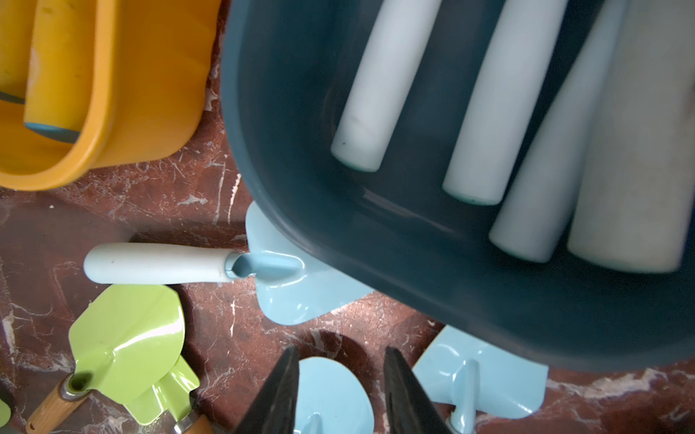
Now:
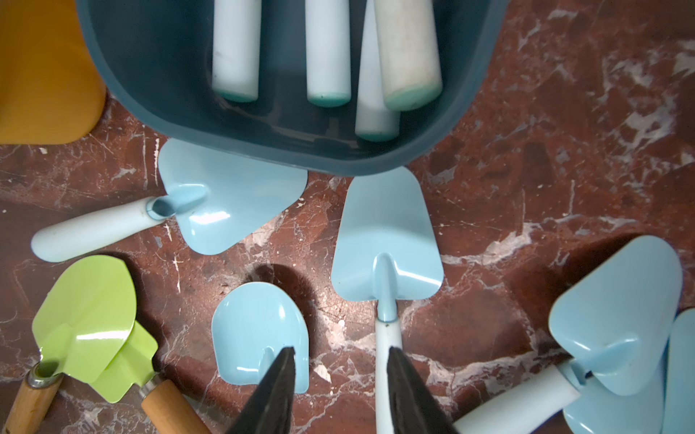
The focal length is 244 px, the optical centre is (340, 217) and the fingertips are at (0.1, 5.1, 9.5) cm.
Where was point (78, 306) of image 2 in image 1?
[121, 329]
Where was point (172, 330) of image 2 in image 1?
[215, 368]
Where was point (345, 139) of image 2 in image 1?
[466, 235]
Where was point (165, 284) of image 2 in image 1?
[218, 324]
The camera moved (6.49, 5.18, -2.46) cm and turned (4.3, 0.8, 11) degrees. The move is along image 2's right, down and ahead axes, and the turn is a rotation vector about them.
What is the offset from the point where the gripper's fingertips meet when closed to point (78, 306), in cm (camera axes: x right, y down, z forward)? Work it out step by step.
In image 1: (121, 329)
Lens distortion: small
Corrected for the turn = (121, 329) rotated by (-4.3, -0.8, -11) degrees = (133, 397)
Shift in y = 397 − 306 = 91 px
Pixels from centre = 397 − 217 = 180 px
Depth = (focal length × move down − pixels from centre × move ahead) ÷ shift = (244 × 5.18 − 180 × (-2.46)) ÷ 91 = (1263.92 − (-442.8)) ÷ 91 = 1706.72 ÷ 91 = 18.8 cm
Right of the camera ≈ -20.3 cm
Down from the camera ≈ 6.4 cm
From the fingertips = (right, down, depth) − fingertips = (-20.3, 6.4, 18.8) − (0.1, 5.1, 9.5) = (-20.4, 1.3, 9.3) cm
Between the fingers? no
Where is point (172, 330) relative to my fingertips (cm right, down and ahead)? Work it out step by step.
In image 1: (215, 368)
Lens distortion: small
Corrected for the turn = (215, 368) rotated by (-4.3, -0.8, -11) degrees = (239, 419)
Shift in y = 419 − 330 = 89 px
Pixels from centre = 419 − 217 = 202 px
Depth = (focal length × move down − pixels from centre × move ahead) ÷ shift = (244 × 5.18 − 202 × (-2.46)) ÷ 89 = (1263.92 − (-496.92)) ÷ 89 = 1760.84 ÷ 89 = 19.8 cm
Right of the camera ≈ -13.7 cm
Down from the camera ≈ 8.5 cm
From the fingertips = (right, down, depth) − fingertips = (-13.7, 8.5, 19.8) − (0.1, 5.1, 9.5) = (-13.8, 3.4, 10.3) cm
Between the fingers? no
